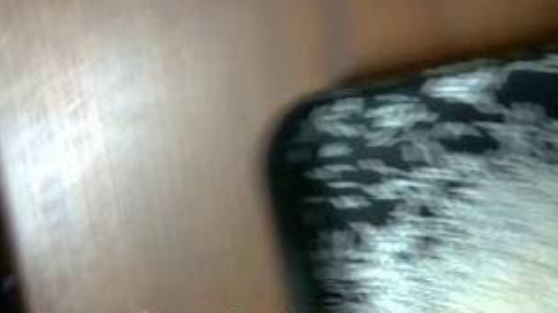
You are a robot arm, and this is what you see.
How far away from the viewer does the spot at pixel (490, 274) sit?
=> The camera is 23.6cm from the spot at pixel (490, 274).
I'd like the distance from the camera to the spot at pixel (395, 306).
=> Approximately 24.2cm.
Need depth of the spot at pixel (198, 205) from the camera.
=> Roughly 23.9cm.
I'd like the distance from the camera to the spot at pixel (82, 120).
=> Close to 23.4cm.
